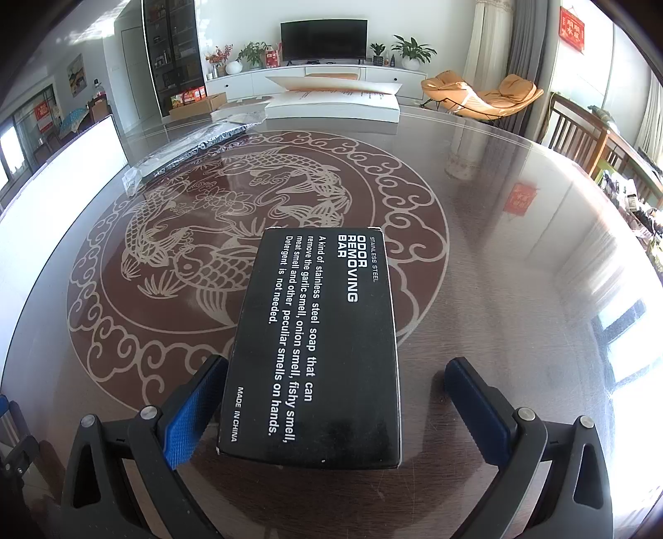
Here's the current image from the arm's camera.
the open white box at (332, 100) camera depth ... 31 centimetres.
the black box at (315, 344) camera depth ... 8 centimetres.
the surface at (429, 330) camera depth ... 13 centimetres.
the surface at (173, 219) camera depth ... 18 centimetres.
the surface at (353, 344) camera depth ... 8 centimetres.
